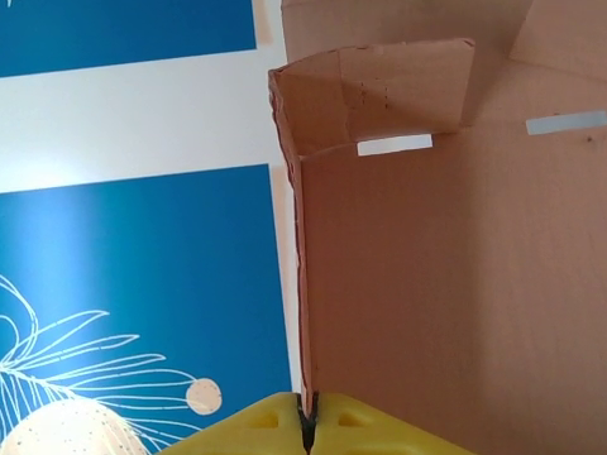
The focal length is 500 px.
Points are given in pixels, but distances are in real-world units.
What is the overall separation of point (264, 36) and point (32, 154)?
277 millimetres

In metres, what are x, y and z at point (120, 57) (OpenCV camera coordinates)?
(-0.196, -0.183, 0.535)

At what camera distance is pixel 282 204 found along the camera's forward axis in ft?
1.687

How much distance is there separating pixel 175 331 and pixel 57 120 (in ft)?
0.844

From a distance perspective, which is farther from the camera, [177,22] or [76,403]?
[177,22]

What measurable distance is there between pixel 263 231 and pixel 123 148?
0.173 m

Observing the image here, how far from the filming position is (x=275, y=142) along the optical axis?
523 mm

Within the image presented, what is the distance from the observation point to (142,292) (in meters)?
0.508

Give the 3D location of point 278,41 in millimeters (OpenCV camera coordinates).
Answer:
(-26, -199, 533)

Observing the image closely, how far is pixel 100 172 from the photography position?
522 millimetres

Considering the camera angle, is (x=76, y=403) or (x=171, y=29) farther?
(x=171, y=29)

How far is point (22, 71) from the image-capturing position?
535mm

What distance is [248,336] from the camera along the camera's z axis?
50.0cm

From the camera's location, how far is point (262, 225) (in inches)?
20.17

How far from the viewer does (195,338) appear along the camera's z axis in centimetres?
50.2

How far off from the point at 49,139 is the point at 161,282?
0.195m
